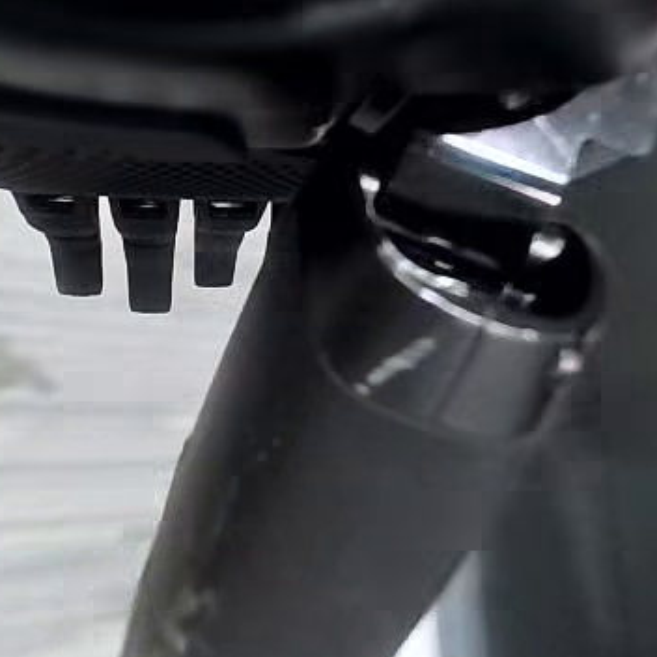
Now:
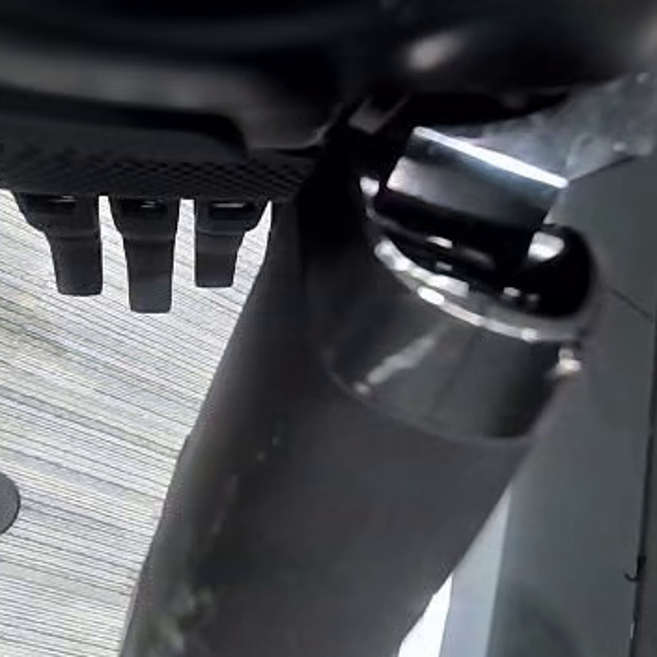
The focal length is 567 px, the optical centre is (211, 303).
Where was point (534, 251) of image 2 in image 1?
on the gripper
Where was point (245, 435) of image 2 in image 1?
on the gripper
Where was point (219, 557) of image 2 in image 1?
on the gripper
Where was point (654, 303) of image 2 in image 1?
hidden
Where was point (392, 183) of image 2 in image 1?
moved
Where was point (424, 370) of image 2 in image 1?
on the gripper
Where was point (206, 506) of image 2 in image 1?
on the gripper
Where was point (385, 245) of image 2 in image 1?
on the gripper
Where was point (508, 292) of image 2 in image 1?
on the gripper
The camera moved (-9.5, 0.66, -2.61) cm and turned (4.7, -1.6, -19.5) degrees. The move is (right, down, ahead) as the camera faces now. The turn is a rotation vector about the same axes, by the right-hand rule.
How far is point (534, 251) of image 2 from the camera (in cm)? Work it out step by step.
In image 1: it moves with the camera, so can't triangulate
Depth by eye ≈ 7.0 cm
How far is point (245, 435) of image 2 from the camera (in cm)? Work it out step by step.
In image 1: it moves with the camera, so can't triangulate
Depth by eye ≈ 7.9 cm
